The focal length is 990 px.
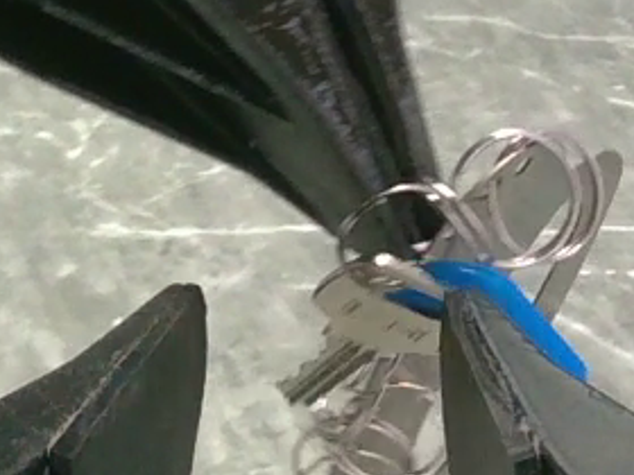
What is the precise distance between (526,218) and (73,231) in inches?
11.23

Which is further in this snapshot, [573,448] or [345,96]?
[345,96]

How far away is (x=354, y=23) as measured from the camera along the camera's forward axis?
0.129 m

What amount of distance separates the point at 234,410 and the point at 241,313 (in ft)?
0.137

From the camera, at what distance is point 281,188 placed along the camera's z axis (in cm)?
16.0

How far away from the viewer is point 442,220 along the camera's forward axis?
0.156 m

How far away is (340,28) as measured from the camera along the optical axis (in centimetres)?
12.9

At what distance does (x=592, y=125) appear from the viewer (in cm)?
45.2

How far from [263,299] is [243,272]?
1.6 centimetres

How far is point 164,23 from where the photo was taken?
0.137 metres

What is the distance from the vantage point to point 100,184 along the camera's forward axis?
431mm

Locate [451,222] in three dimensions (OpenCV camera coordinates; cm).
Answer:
(2.1, -0.2, 15.3)

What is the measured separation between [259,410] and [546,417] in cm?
28.0

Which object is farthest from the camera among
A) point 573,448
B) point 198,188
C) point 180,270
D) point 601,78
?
point 601,78

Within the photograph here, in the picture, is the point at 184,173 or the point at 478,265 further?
the point at 184,173

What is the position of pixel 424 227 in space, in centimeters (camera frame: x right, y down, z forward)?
(1.7, -0.2, 15.5)

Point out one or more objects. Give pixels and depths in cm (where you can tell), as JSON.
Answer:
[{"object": "silver key blade", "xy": [363, 308], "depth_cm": 16.2}, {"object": "blue tag", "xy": [553, 344]}]

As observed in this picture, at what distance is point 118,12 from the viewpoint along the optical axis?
13.6 centimetres
